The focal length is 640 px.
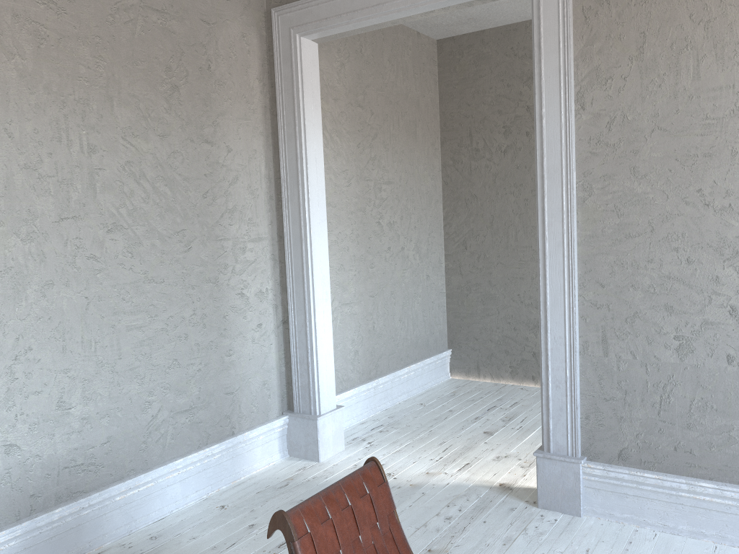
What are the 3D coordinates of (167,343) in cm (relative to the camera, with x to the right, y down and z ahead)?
(-128, 37, 356)

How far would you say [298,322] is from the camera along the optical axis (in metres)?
4.26

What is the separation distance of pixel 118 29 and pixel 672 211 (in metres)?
2.91

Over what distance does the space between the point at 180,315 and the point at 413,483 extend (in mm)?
1690

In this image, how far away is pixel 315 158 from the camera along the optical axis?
4.19 metres

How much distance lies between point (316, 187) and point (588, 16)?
1946mm

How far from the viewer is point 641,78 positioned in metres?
3.01

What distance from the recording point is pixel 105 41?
3.23 metres

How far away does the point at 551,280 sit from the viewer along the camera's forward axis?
330 cm

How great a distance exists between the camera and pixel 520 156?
5800 millimetres

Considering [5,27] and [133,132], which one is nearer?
[5,27]

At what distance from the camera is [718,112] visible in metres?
2.85

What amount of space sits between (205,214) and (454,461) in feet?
7.24

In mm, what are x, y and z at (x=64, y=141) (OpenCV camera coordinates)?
(-1591, -651, 3058)

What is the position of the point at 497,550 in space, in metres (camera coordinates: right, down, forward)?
(0.47, 1.29, 3.01)

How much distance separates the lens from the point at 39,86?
2.95 m

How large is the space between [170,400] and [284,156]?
1690mm

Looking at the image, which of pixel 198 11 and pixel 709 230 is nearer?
pixel 709 230

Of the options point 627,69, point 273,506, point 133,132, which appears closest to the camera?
point 627,69

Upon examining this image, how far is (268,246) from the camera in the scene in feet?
13.9

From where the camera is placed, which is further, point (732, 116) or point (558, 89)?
point (558, 89)

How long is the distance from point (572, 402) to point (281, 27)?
290 cm

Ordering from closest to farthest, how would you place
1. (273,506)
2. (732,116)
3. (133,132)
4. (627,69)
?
(732,116), (627,69), (133,132), (273,506)
